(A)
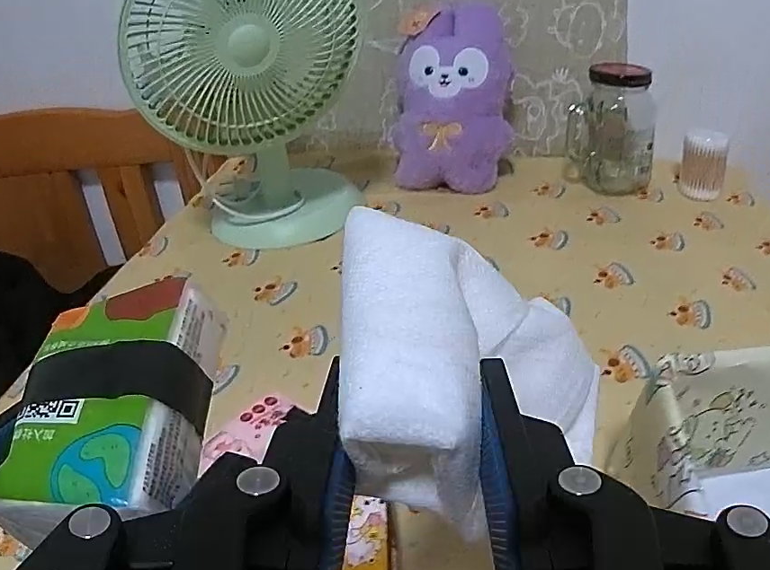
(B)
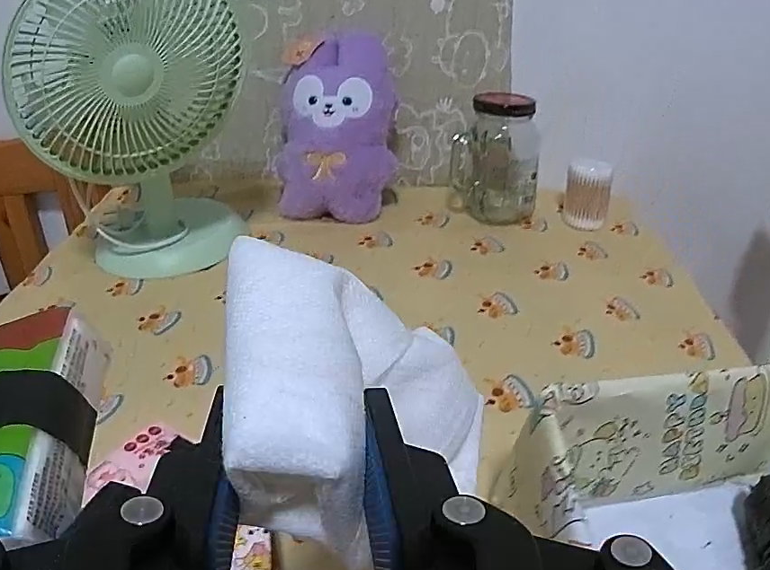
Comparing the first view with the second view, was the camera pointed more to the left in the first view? yes
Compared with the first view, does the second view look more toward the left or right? right
